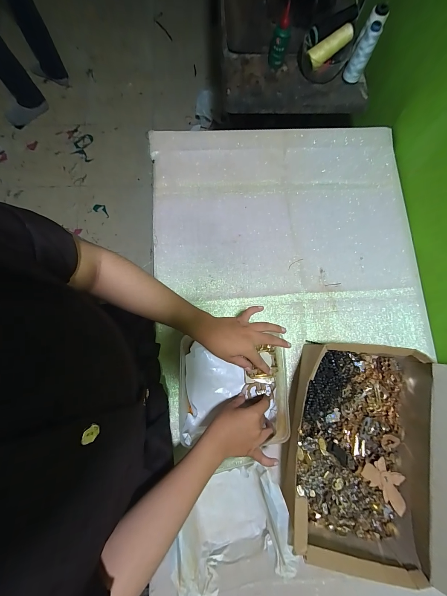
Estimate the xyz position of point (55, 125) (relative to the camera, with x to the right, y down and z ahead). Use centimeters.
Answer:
(-97.3, -99.8, 140.5)

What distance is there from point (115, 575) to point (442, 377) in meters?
0.508

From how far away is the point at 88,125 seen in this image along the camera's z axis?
4.577ft

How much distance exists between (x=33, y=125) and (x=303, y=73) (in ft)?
5.155

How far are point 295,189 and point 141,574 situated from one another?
70.1 centimetres

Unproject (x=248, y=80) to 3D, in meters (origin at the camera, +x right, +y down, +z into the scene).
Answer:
(0.066, -0.574, 0.641)

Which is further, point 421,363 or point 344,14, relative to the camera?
point 344,14

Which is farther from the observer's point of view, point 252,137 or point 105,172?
point 105,172

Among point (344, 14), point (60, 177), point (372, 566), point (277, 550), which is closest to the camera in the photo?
point (372, 566)

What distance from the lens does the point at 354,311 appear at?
53.3 centimetres

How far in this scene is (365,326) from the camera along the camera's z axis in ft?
1.725

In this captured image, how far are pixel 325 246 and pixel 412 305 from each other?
22.4 cm

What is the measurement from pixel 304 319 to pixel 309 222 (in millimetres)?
230

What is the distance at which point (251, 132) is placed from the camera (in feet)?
1.957

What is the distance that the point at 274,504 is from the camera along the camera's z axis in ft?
1.272

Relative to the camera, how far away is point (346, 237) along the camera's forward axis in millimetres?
561

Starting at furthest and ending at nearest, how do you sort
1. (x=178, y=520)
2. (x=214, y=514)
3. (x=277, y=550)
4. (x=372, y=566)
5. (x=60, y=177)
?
(x=60, y=177), (x=214, y=514), (x=277, y=550), (x=372, y=566), (x=178, y=520)

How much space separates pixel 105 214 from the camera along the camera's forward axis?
1.338m

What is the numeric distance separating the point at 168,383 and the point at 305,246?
1.392ft

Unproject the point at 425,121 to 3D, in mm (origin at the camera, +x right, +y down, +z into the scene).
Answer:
(425, -373, 512)

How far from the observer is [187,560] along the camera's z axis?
37.3 centimetres

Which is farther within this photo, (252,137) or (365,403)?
(252,137)

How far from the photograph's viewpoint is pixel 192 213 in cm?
57.5
